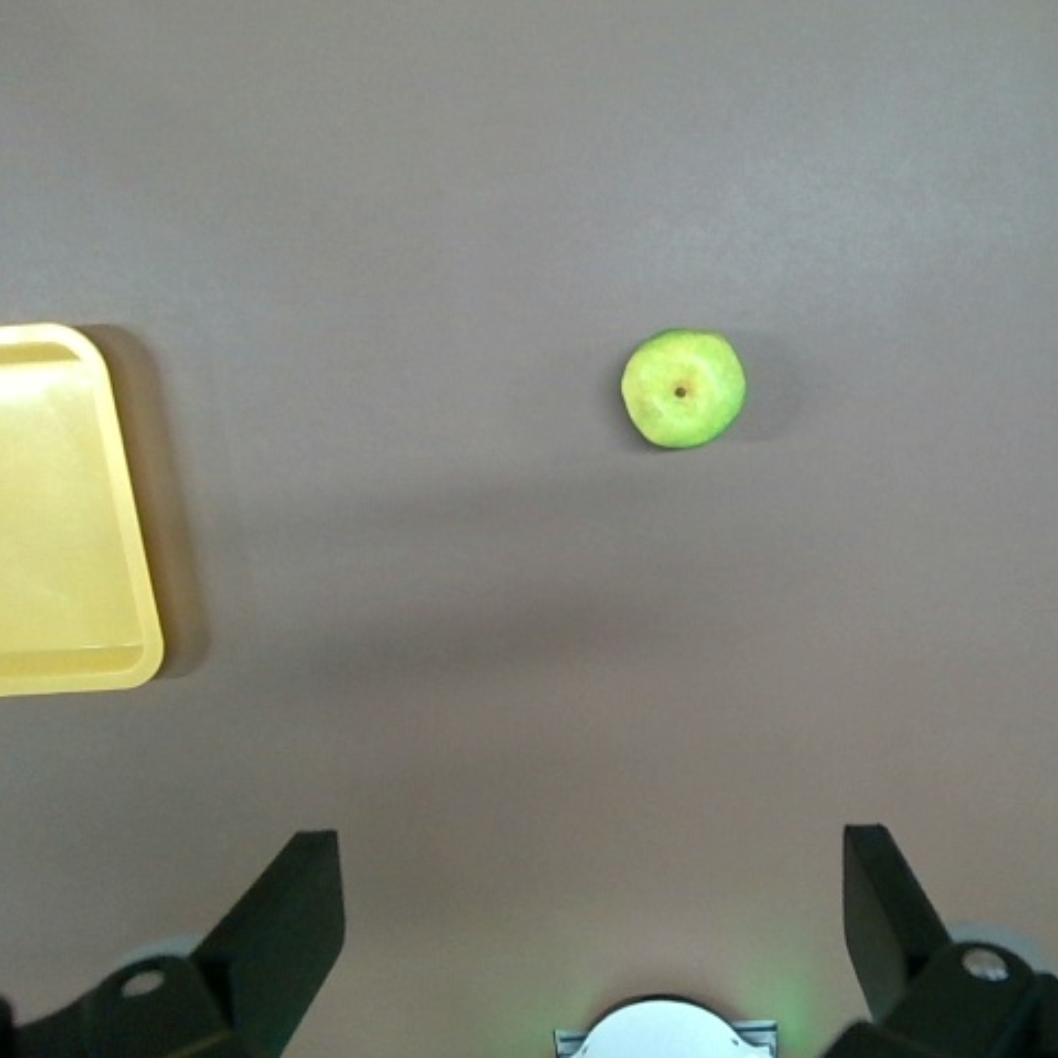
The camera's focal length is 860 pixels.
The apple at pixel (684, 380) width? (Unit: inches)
Around 3.1 in, I'd say.

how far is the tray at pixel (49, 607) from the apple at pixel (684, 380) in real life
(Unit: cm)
51.0 cm or so.

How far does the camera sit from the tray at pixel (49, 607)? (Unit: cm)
Close to 63.7 cm.

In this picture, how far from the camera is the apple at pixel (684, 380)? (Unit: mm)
Approximately 524 mm.

